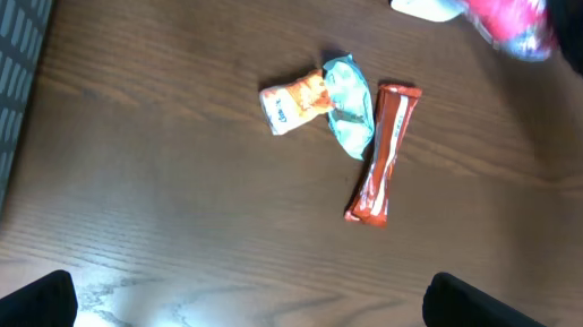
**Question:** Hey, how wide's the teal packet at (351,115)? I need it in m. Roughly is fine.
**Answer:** 0.04 metres.

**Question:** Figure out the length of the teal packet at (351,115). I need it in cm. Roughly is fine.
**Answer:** 11 centimetres.

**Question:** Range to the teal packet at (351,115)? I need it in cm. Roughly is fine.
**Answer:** 41 centimetres.

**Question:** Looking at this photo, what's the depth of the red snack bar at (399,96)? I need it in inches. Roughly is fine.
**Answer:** 18 inches.

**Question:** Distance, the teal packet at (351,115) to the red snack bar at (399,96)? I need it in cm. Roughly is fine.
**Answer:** 8 centimetres.

